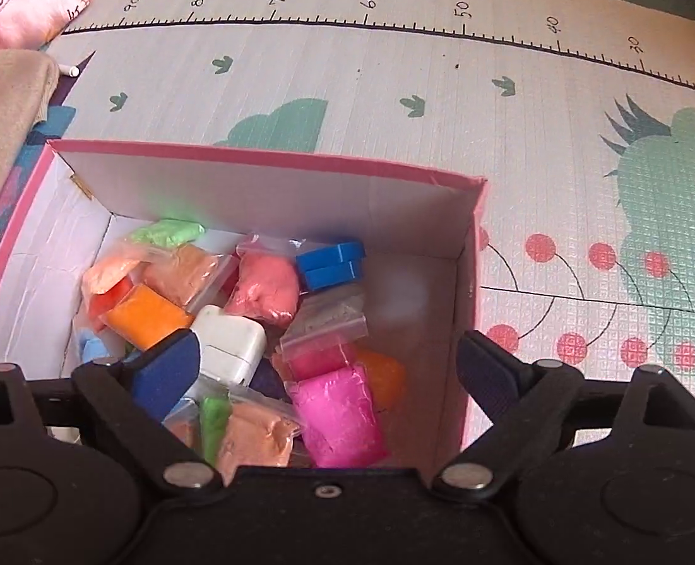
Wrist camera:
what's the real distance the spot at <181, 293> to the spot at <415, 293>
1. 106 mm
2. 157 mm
2.
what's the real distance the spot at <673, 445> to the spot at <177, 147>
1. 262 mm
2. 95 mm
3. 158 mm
1.
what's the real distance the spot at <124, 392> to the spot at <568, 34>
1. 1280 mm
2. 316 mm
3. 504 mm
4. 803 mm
3.
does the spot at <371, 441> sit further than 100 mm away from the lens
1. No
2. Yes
2.
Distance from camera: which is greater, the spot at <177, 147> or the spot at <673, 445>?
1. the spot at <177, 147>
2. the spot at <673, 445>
1.
